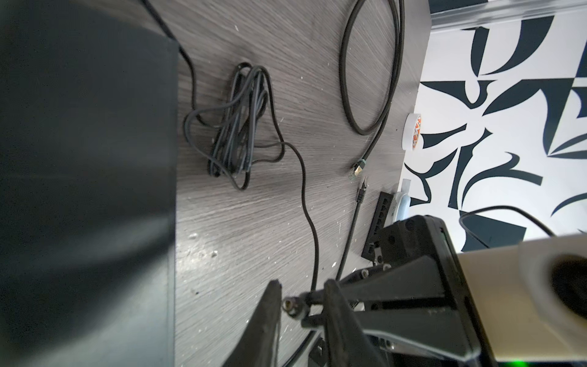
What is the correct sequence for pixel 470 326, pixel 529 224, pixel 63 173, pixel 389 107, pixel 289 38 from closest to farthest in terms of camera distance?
pixel 63 173 < pixel 470 326 < pixel 289 38 < pixel 389 107 < pixel 529 224

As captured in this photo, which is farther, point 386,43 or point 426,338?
point 386,43

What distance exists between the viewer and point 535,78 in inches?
19.19

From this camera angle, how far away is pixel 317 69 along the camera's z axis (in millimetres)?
190

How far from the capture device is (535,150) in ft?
1.622

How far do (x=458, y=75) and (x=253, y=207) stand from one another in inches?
26.94

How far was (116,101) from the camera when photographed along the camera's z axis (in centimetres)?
6.6

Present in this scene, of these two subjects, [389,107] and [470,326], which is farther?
[389,107]

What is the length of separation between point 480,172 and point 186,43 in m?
0.709

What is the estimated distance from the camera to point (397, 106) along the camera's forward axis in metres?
0.438

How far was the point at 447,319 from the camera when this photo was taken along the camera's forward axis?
4.23 inches

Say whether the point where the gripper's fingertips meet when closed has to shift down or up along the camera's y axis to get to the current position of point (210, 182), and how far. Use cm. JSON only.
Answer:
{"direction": "up", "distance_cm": 4.7}

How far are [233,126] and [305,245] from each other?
6.26 inches

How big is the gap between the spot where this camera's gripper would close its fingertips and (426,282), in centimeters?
7.6

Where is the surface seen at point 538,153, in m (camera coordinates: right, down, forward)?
(0.574, -0.050, 0.492)

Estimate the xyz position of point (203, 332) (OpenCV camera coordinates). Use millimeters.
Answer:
(-69, 104, 145)

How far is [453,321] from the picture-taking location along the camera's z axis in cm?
10.7

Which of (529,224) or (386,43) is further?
(529,224)

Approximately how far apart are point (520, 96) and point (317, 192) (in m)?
0.619

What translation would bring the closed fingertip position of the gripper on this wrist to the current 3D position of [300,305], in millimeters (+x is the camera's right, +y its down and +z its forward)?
(1, 8, 5)

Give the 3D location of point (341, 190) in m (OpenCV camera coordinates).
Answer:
(0.059, 0.020, 0.290)

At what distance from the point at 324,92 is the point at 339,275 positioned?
27.4 cm

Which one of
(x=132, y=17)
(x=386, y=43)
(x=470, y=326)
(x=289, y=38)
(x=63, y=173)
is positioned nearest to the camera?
(x=63, y=173)

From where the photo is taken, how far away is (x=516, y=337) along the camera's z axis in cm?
10.1

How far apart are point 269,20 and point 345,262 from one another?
0.347 meters

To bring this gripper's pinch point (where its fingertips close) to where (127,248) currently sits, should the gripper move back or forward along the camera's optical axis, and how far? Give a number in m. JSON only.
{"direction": "back", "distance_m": 0.017}

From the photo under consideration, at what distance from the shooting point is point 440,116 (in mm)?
595
